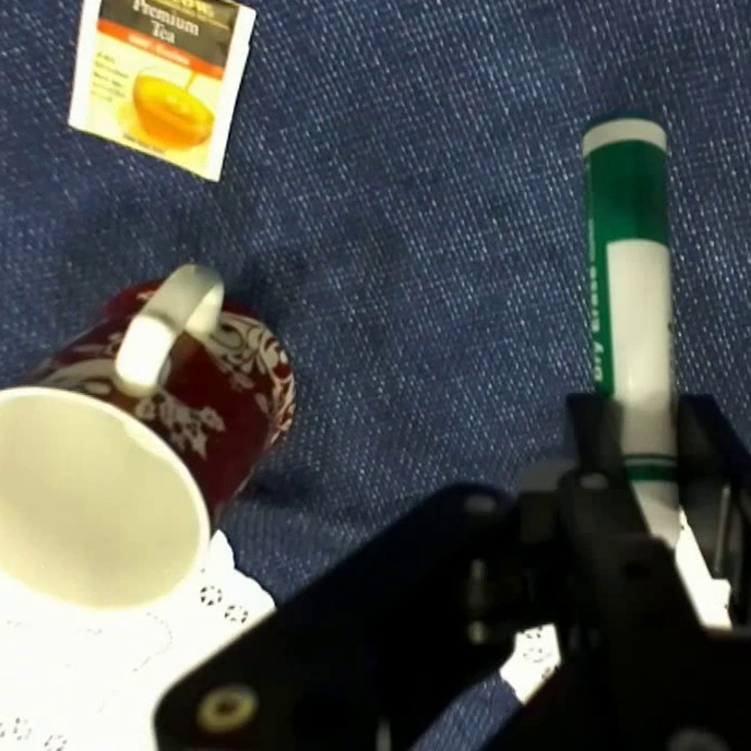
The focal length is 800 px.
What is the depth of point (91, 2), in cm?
27.5
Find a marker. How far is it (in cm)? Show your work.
Position in the image: (624, 141)
Opposite edges: (592, 333), (670, 330)
Size in the image = sqrt((670 - 592)^2 + (333 - 330)^2) = 78 px
True size ≈ 1.7 cm
Depth = focal length * true size / size in the image = 800 * 1.7 / 78 = 17.4 cm
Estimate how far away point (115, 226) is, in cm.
31.5
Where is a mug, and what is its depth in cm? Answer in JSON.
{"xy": [100, 457], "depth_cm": 30.7}
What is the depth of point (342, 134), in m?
0.291
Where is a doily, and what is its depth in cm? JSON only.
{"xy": [43, 678], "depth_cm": 42.4}
